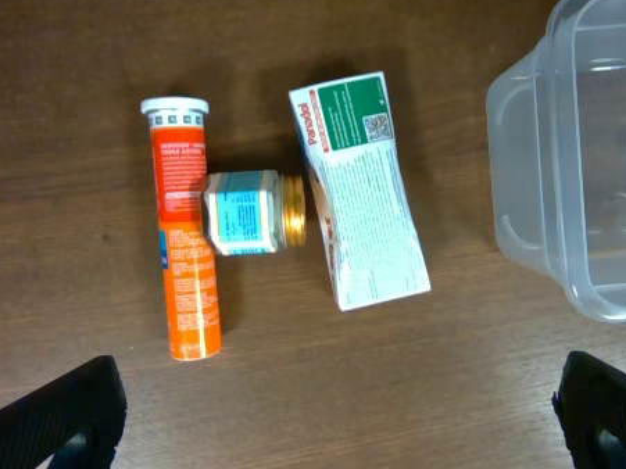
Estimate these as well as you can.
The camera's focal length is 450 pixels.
**fingertips to the small blue-label jar located at (247, 212) under 20 cm?**
yep

